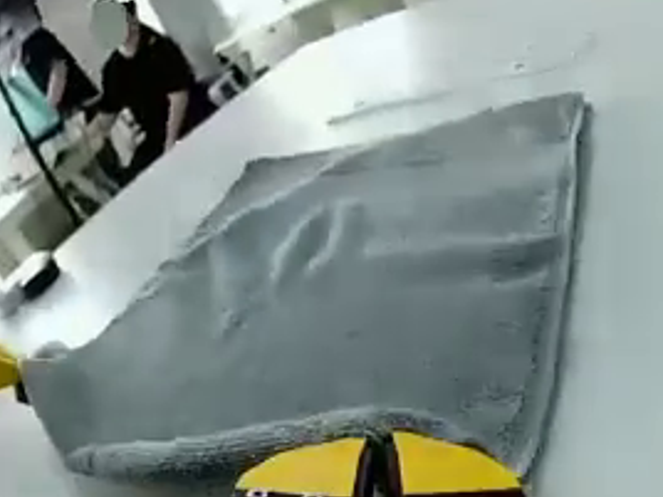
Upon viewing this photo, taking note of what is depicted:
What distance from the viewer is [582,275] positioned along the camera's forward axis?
0.709ft

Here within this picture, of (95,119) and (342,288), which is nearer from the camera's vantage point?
(342,288)

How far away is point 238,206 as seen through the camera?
47.7 centimetres

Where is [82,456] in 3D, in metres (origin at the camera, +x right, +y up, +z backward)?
(-0.131, -0.111, -0.239)

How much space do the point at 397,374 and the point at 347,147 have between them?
0.30 m

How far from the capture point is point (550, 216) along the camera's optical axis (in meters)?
0.25

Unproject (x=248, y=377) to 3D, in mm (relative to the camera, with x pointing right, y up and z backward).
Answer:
(-44, -68, -268)

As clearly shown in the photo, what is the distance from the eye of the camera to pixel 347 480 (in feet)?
0.31

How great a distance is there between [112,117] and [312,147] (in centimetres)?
194.7

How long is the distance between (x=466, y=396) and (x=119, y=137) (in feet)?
7.55

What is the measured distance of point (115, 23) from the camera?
1.98 metres

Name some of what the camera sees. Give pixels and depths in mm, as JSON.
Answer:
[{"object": "towel", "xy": [359, 285], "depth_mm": 288}]

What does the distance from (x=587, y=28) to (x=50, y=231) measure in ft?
8.77

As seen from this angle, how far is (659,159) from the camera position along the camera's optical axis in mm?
250

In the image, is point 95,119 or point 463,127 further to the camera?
point 95,119

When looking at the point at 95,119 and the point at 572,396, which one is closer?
the point at 572,396

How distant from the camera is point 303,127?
63.0 centimetres

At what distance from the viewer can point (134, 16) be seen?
198.9 cm
